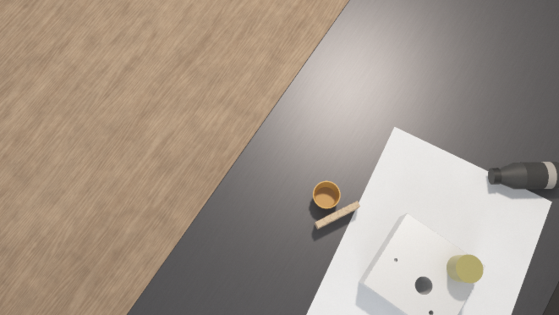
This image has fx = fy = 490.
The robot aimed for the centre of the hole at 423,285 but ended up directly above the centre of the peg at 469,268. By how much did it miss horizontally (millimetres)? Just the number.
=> 66
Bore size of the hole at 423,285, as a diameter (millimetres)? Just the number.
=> 29
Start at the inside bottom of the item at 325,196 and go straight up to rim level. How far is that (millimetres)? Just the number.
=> 34
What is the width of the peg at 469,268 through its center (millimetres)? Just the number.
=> 43
